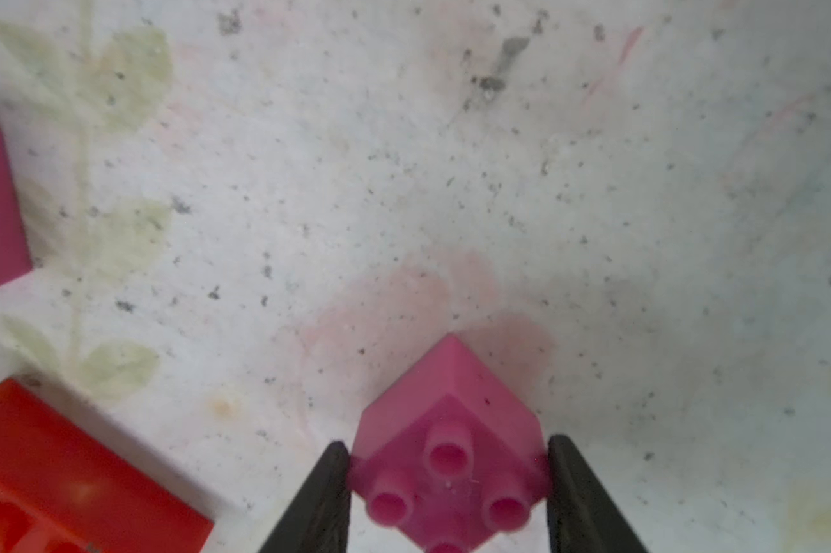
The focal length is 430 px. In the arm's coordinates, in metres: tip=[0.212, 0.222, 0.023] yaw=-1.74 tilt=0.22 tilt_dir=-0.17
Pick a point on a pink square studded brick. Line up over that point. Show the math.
Pink square studded brick: at (449, 442)
Where the gripper would land: (445, 465)
Offset right in the image ≈ 0.000 m
Offset up in the image ≈ 0.017 m
Image right, in the arm's axes = (cos(yaw), sin(yaw)) = (cos(-1.74), sin(-1.74)) = (-0.168, -0.986)
Image up, in the arm's axes = (-sin(yaw), cos(yaw)) = (0.986, -0.168)
Move = offset right · image right + offset up · image up = 0.000 · (-0.168, -0.986) + 0.017 · (0.986, -0.168) = (0.017, -0.003) m
Goal = tip + move = (0.212, 0.222) + (0.017, -0.003) = (0.229, 0.219) m
Distance to move = √(0.017² + (-0.003)²) = 0.017 m
Lined up already (within 0.02 m)? 0.017 < 0.02, so yes
